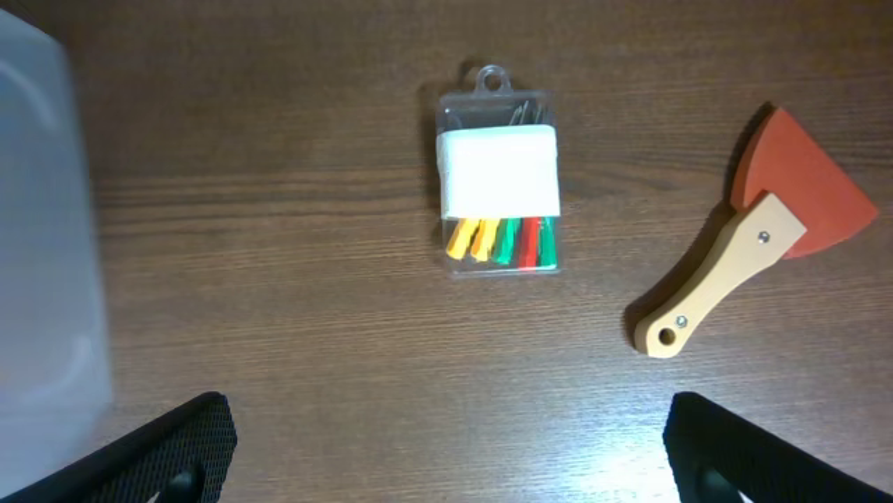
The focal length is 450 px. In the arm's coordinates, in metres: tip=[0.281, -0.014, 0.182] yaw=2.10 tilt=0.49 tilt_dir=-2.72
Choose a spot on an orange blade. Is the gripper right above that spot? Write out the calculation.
Orange blade: pixel (786, 168)
Spot straight below the gripper: (425, 324)
Offset right in the image ~ 0.233 m
Offset up in the image ~ 0.103 m
Image right, in the arm's axes = (cos(yaw), sin(yaw)) = (cos(2.10), sin(2.10)) = (-0.505, 0.863)
Image up, in the arm's axes = (-sin(yaw), cos(yaw)) = (-0.863, -0.505)
Move = offset right * image right + offset up * image up = 0.233 * (-0.505, 0.863) + 0.103 * (-0.863, -0.505) = (-0.207, 0.149) m
Goal = tip + move = (0.281, -0.014) + (-0.207, 0.149) = (0.074, 0.135) m
Length of the move = sqrt((-0.207)**2 + 0.149**2) = 0.255 m
Lined up (within 0.02 m)? 0.255 >= 0.02, so no
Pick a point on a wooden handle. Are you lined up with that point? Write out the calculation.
Wooden handle: pixel (763, 229)
Spot straight below the gripper: (425, 324)
Offset right in the image ~ 0.212 m
Offset up in the image ~ 0.061 m
Image right, in the arm's axes = (cos(yaw), sin(yaw)) = (cos(2.10), sin(2.10)) = (-0.505, 0.863)
Image up, in the arm's axes = (-sin(yaw), cos(yaw)) = (-0.863, -0.505)
Move = offset right * image right + offset up * image up = 0.212 * (-0.505, 0.863) + 0.061 * (-0.863, -0.505) = (-0.160, 0.152) m
Goal = tip + move = (0.281, -0.014) + (-0.160, 0.152) = (0.121, 0.138) m
Length of the move = sqrt((-0.160)**2 + 0.152**2) = 0.221 m
Lined up (within 0.02 m)? 0.221 >= 0.02, so no
